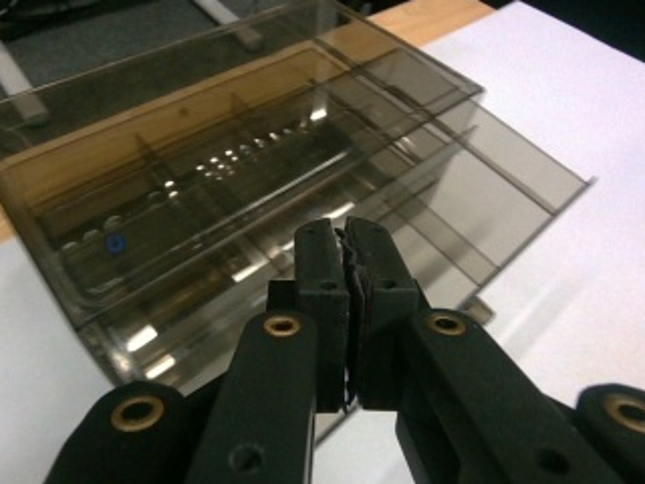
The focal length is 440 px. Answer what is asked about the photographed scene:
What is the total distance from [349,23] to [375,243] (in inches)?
9.14

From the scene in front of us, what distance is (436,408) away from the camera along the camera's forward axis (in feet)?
0.21

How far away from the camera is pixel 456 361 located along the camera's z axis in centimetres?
6.5

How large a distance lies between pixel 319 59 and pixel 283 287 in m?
0.27

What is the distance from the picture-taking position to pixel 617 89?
46.3 centimetres

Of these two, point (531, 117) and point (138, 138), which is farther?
point (531, 117)

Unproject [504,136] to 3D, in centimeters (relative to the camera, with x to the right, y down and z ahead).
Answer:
(9.9, -5.8, 24.5)

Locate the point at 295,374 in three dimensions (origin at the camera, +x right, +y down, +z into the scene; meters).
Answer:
(-0.004, 0.019, 0.063)

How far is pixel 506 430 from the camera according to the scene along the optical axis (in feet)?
0.17

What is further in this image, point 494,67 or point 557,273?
point 494,67

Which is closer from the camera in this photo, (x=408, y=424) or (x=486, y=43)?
(x=408, y=424)

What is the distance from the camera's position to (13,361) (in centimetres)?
22.7

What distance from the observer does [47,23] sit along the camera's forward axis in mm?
1532

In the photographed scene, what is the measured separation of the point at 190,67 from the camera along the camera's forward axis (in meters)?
0.25

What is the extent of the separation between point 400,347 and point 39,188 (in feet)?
0.79

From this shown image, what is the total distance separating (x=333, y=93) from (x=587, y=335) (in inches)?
9.28

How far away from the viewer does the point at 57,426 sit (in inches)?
8.29
